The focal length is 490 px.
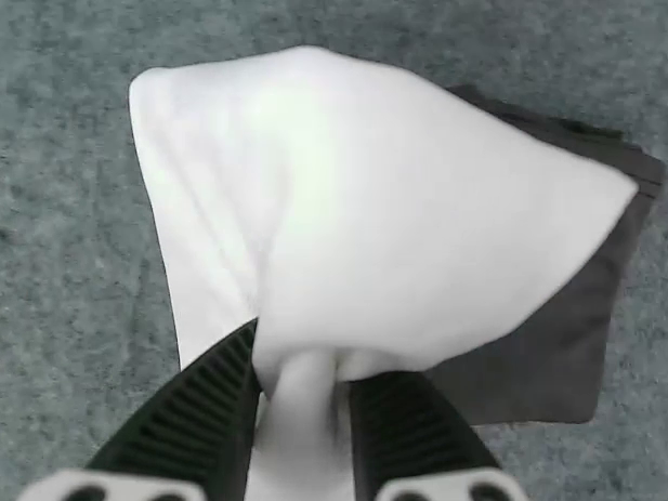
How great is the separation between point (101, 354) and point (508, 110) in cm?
25.5

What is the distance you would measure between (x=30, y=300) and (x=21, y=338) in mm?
22

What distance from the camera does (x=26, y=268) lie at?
26.5cm

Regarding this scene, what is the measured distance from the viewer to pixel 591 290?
0.257 meters

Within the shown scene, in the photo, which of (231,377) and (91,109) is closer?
(231,377)

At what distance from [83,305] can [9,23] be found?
0.505 ft

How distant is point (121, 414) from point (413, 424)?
0.772ft

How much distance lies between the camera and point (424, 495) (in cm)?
7.2

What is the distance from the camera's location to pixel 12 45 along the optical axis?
257 mm

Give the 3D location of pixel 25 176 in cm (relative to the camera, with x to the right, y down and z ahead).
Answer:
(-16.4, -3.9, 26.2)

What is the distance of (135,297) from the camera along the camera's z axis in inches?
10.73

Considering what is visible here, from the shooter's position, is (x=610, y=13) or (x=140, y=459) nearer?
(x=140, y=459)

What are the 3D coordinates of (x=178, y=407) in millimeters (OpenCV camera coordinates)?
(-30, 30, 94)

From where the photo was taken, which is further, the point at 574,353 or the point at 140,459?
the point at 574,353

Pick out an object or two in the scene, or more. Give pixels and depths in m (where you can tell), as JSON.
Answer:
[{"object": "bunched white shirt", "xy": [383, 208]}, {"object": "folded dark shirt", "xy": [567, 348], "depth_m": 0.260}]

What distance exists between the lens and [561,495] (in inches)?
12.22

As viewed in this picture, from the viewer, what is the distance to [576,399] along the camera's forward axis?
266 millimetres

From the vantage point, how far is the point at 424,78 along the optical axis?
28.2 cm
